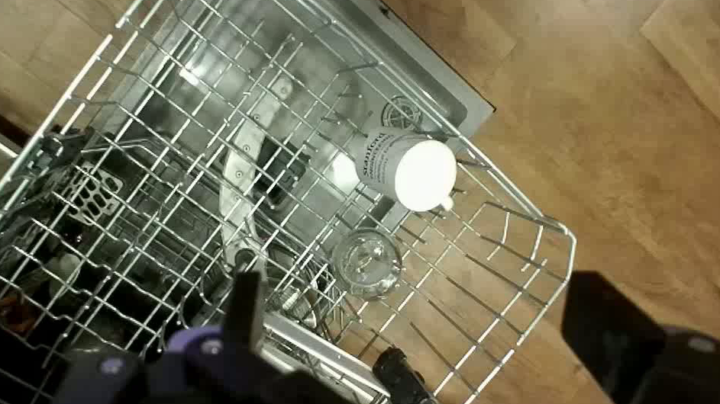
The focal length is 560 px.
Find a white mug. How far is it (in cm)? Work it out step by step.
Pixel: (405, 163)
Edges: (355, 162), (456, 176)
Span in pixels = √((456 − 355)² + (176 − 162)²) = 102 px
Physical span ≈ 11.9 cm
Distance from the camera = focal length × physical span / span in pixels = 560 × 11.9 / 102 = 65.3 cm
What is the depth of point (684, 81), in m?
1.385
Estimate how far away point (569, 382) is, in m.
1.616
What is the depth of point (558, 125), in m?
1.374
